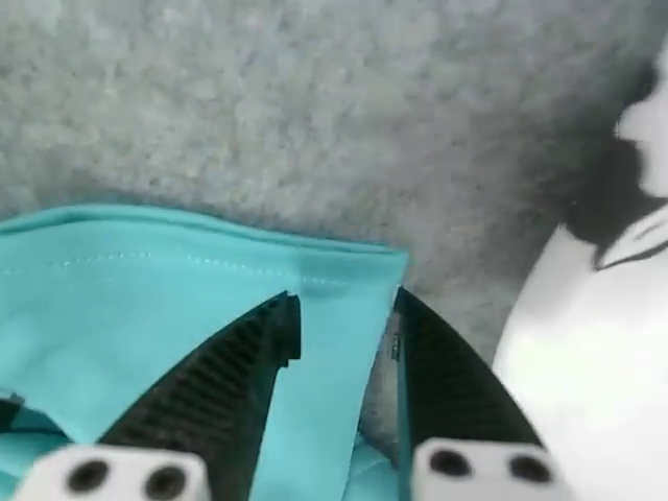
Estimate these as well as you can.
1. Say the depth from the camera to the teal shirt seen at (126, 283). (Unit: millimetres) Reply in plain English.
The camera's distance to the teal shirt seen at (126, 283) comes out to 128mm.
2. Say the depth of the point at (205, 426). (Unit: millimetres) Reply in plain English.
The camera's distance to the point at (205, 426) comes out to 85mm.
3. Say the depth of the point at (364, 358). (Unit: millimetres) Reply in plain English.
The camera's distance to the point at (364, 358) comes out to 140mm.
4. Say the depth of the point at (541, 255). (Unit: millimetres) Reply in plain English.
The camera's distance to the point at (541, 255) comes out to 119mm.
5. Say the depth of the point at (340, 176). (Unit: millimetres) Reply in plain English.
The camera's distance to the point at (340, 176) comes out to 110mm.
